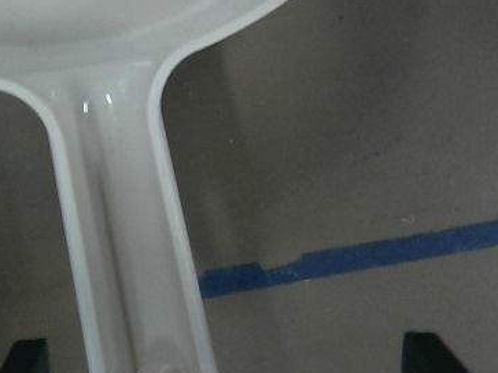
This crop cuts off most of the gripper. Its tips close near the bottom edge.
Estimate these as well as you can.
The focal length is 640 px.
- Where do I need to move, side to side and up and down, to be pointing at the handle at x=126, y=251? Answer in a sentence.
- Shift 2.4 centimeters to the left and 2.6 centimeters up.
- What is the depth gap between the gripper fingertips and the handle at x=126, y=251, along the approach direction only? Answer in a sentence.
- I'd say 0.6 centimeters.
